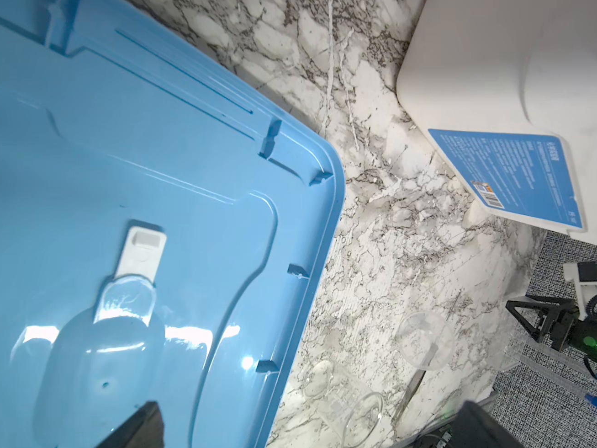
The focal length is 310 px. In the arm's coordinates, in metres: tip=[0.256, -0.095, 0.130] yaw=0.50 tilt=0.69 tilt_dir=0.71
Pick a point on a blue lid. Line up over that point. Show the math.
Blue lid: at (49, 126)
Where the gripper would land: (178, 284)
Offset right in the picture ≈ -0.042 m
Offset up in the picture ≈ 0.081 m
Picture right, in the arm's axes = (cos(yaw), sin(yaw)) = (cos(0.50), sin(0.50)) = (0.878, 0.479)
Picture up, in the arm's axes = (-sin(yaw), cos(yaw)) = (-0.479, 0.878)
Move = offset right · picture right + offset up · picture up = -0.042 · (0.878, 0.479) + 0.081 · (-0.479, 0.878) = (-0.076, 0.051) m
New position = tip + move = (0.256, -0.095) + (-0.076, 0.051) = (0.180, -0.044) m
Distance to move = √((-0.076)² + 0.051²) = 0.092 m
Lined up before the move (within 0.02 m)? 0.092 ≥ 0.02, so no
